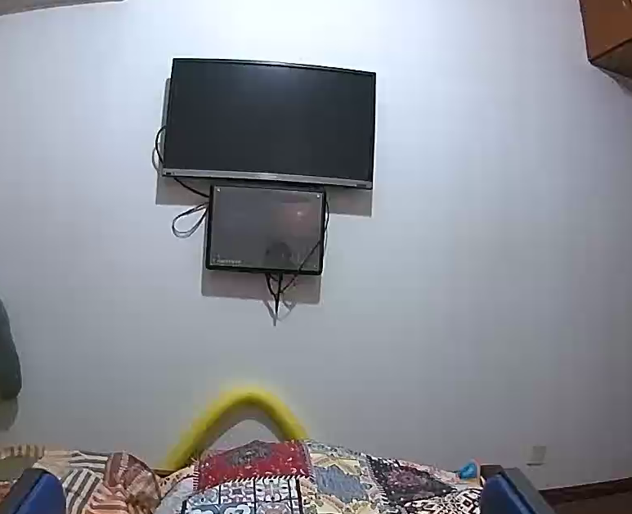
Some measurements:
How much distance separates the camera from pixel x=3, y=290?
That's 1.60 m.
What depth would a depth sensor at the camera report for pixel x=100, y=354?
It's 1.67 m away.
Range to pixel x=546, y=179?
That's 1.94 m.
